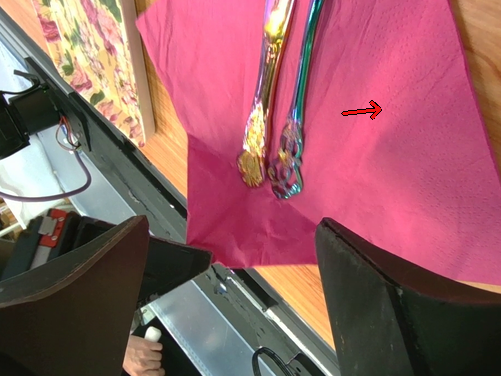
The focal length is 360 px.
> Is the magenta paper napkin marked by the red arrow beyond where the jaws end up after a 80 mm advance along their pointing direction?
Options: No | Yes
No
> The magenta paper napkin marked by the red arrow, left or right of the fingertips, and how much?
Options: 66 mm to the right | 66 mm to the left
66 mm to the right
